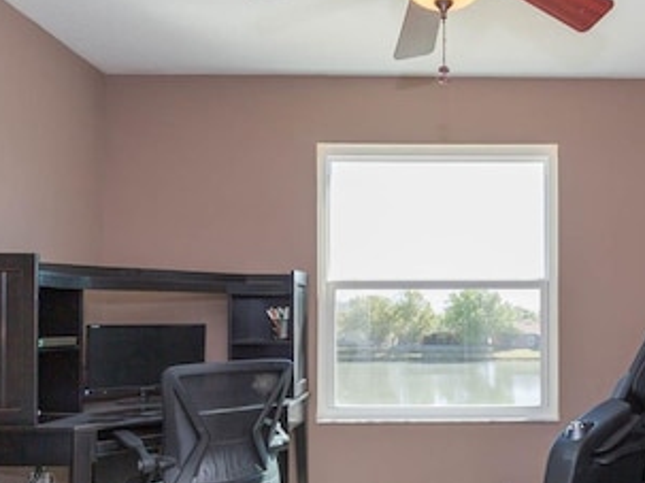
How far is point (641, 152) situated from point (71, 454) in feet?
10.4

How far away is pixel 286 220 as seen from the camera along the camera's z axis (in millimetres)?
3676

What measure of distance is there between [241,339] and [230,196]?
82cm

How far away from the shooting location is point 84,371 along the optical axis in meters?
3.05

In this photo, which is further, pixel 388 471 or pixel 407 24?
pixel 388 471

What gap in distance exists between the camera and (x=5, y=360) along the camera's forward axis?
2654 millimetres

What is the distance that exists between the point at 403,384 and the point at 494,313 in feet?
2.18

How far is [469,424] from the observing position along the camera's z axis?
3.35 meters

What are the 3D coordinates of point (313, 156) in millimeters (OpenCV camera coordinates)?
(-16, -461, 3693)

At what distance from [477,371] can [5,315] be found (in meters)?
2.25

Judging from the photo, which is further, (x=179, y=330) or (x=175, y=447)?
(x=179, y=330)

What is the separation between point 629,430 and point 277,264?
209cm

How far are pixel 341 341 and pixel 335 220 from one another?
695 millimetres

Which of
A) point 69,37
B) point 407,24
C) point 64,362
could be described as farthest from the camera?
point 69,37

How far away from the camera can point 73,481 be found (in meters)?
2.49

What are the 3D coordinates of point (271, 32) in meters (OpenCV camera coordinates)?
(-0.20, -0.97, 3.24)

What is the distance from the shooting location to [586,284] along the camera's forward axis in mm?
3338

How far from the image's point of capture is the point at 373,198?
3.66 metres

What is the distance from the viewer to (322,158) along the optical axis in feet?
12.1

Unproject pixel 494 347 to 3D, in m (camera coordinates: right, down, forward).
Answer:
(0.99, 0.61, 3.43)

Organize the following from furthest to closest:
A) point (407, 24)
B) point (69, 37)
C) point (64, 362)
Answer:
point (69, 37)
point (64, 362)
point (407, 24)

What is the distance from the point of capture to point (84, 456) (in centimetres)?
254
